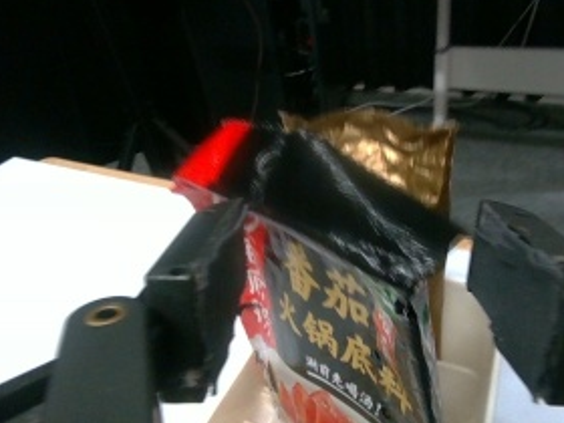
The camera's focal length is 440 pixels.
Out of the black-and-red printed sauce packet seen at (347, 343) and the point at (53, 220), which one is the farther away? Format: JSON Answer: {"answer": "point at (53, 220)"}
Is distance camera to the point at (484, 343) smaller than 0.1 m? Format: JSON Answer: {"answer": false}
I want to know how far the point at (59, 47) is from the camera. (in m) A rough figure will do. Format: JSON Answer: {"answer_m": 1.5}
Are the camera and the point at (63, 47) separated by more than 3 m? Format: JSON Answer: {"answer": false}
